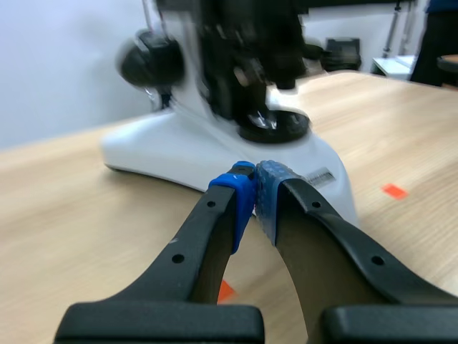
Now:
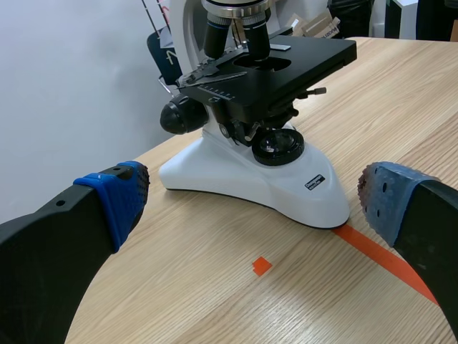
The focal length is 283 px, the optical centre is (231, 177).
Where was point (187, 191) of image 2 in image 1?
[133, 174]
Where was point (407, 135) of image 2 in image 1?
[421, 162]
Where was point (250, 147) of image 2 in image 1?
[233, 121]
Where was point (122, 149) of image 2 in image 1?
hidden
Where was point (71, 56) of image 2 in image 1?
[46, 24]
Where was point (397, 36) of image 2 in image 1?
hidden
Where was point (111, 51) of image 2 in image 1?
[96, 34]
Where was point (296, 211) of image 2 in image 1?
hidden
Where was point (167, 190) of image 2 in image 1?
[107, 168]
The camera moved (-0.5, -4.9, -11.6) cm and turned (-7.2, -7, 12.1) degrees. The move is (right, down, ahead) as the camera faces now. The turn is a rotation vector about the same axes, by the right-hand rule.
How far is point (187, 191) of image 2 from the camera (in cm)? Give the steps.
Match in image 1: (133, 174)
Lens distortion: small
Corrected for the turn = (133, 174) rotated by (7.2, 7, -12.1) degrees = (168, 156)
Shift in y = 156 − 191 = -35 px
Pixels from centre = 156 − 177 = -21 px
Depth = (focal length × move down − pixels from centre × move ahead) / shift = (283 × (-4.9) − (-21) × (-11.6)) / (-35) = (-1386.7 − 243.6) / (-35) = -1630.3 / (-35) = 46.6 cm
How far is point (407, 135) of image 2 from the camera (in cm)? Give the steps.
Match in image 1: (421, 162)
Lens distortion: small
Corrected for the turn = (421, 162) rotated by (7.2, 7, -12.1) degrees = (469, 74)
Shift in x = 469 − 407 = 62 px
Pixels from centre = 469 − 231 = 238 px
Depth = (focal length × move right − pixels from centre × move ahead) / shift = (283 × (-0.5) − 238 × (-11.6)) / 62 = (-141.5 − (-2760.8)) / 62 = 2619.3 / 62 = 42.2 cm
